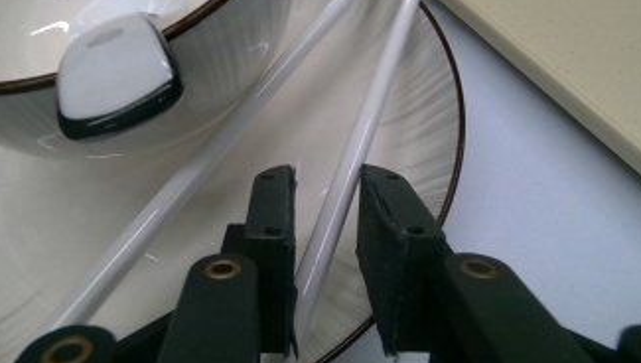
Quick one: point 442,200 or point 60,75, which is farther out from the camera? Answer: point 442,200
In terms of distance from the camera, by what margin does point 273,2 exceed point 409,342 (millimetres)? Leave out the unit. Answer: 22
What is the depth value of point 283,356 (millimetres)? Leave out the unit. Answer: 79
